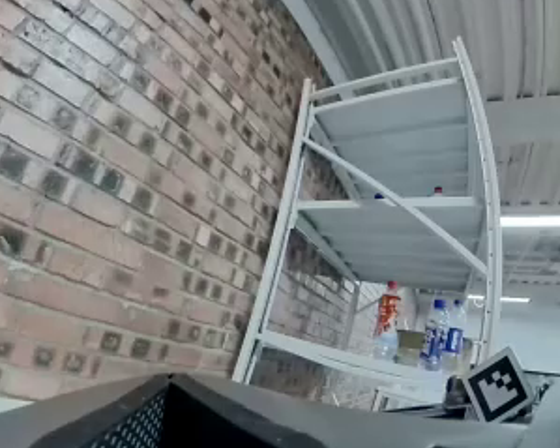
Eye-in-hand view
Check whether the distance from the camera to the spot at pixel column 210, row 313 exceeds 500 millimetres. Reply YES or NO. YES.
How far apart are the spot at pixel column 210, row 313 and the spot at pixel column 115, row 343 in real space, point to point? 286 millimetres.
closer one? the spot at pixel column 169, row 182 / the spot at pixel column 332, row 6 The spot at pixel column 169, row 182.
Camera distance of the spot at pixel column 115, row 343? 482 millimetres.
How far does the camera sit from the spot at pixel column 111, row 222? 479 millimetres.
I want to know how far the spot at pixel column 221, row 186 is from the camera. 764 millimetres.
Camera-to-spot at pixel column 223, row 6 range? 798 millimetres.
